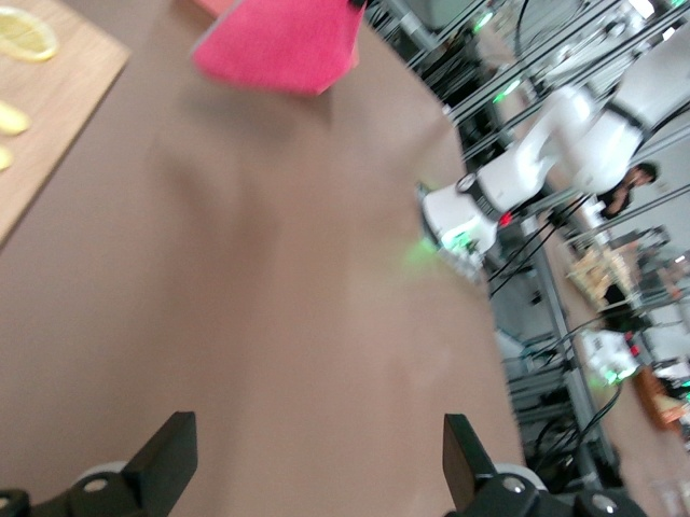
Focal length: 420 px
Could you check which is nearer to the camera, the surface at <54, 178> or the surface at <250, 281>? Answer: The surface at <54, 178>.
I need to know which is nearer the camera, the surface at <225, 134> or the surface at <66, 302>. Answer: The closer one is the surface at <66, 302>.
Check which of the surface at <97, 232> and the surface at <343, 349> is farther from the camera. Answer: The surface at <343, 349> is further.
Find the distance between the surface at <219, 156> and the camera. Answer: Approximately 57.6 centimetres.
